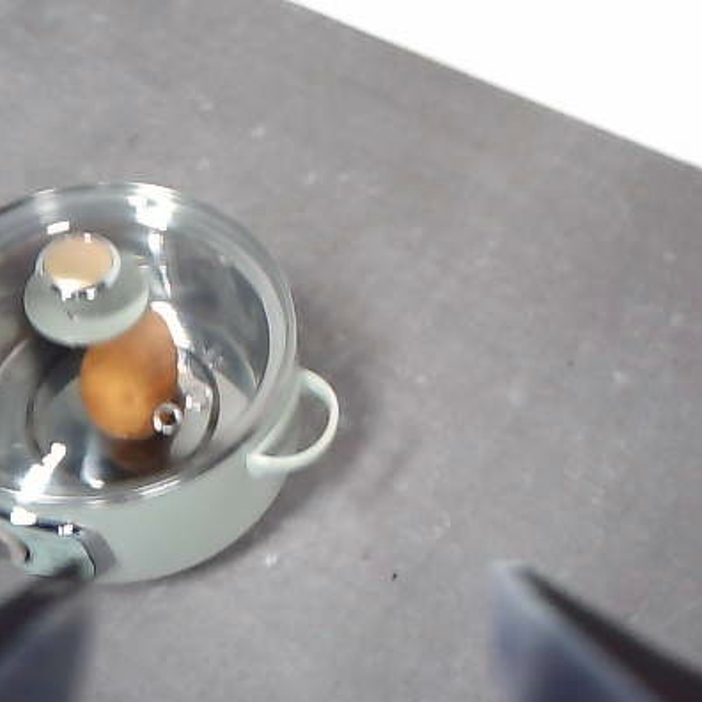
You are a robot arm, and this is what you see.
- Left or right: which direction should I push the lid at 229,302 to close its gap with the photo's centre line?
- right
- Would an arrow drawn from the gripper pointing away from the orange-brown potato at 130,380 aim to the left or right?
- right
